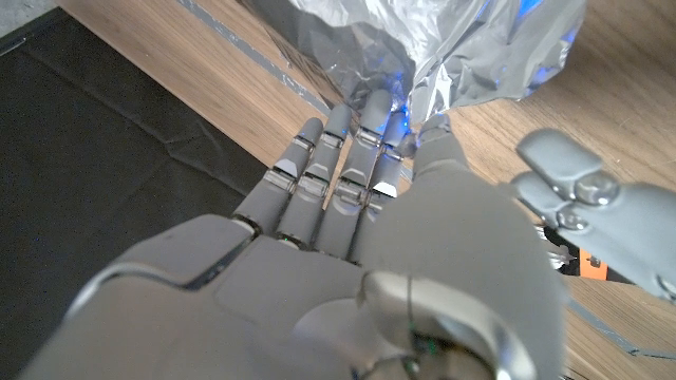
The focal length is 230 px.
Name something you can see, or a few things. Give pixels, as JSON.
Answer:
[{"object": "foil", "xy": [423, 33]}]

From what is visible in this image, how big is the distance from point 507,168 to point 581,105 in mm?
75

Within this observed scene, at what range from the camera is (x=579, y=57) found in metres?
0.15

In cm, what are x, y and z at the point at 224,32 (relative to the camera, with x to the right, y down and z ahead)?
(-15.2, -19.8, 30.3)

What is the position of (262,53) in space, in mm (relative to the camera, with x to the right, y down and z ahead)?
(-100, -168, 295)

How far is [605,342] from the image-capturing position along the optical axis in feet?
1.19

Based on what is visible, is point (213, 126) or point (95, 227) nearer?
point (95, 227)

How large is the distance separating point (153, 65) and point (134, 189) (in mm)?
232

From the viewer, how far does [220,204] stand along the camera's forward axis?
48.1 centimetres

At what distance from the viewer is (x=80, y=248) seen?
15.73 inches

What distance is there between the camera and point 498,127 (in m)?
0.21

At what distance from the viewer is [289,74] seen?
0.30 m

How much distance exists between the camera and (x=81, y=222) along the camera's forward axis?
41.2 cm

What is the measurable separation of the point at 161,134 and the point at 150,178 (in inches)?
3.75

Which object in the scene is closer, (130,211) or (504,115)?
(504,115)

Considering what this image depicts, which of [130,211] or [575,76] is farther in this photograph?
[130,211]

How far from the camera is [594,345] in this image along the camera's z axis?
38.6cm

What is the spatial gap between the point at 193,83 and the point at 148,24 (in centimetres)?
9.3
